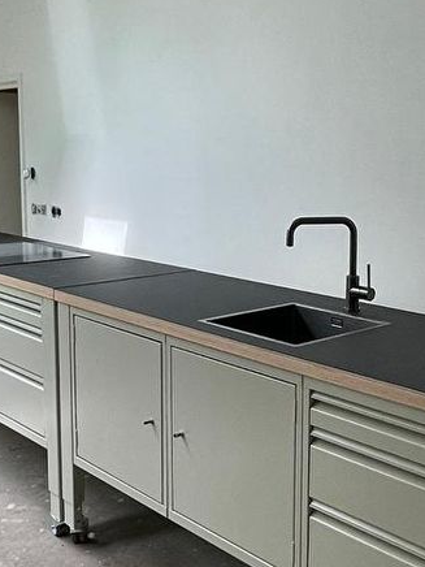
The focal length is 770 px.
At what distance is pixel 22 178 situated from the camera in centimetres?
498

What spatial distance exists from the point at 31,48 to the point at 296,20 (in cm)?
232

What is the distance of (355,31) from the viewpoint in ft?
9.16

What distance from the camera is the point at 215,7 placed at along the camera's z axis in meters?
3.41

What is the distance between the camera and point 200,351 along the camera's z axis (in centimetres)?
242

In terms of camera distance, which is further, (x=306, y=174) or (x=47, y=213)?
(x=47, y=213)

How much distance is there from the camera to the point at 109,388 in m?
2.87

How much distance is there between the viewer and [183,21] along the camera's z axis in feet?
11.8

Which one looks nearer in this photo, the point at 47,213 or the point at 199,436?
the point at 199,436

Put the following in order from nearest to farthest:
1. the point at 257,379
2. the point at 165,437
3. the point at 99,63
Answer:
the point at 257,379 → the point at 165,437 → the point at 99,63

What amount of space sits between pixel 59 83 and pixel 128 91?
737mm

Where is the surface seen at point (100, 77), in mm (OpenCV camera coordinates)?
(-606, -1131, 4200)

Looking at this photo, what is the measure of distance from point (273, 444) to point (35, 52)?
3.41 meters

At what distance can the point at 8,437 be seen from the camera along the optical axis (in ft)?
13.7

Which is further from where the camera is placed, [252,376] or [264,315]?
[264,315]

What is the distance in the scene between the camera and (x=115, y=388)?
9.32 ft

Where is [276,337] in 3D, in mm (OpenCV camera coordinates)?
(245, 202, 2911)

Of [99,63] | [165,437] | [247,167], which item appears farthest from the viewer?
[99,63]

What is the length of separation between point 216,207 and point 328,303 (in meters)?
0.89

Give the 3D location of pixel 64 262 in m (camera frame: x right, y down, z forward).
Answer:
(-0.74, -0.11, 3.93)

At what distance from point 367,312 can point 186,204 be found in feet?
4.28

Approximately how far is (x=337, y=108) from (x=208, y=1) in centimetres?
95

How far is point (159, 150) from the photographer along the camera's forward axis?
151 inches
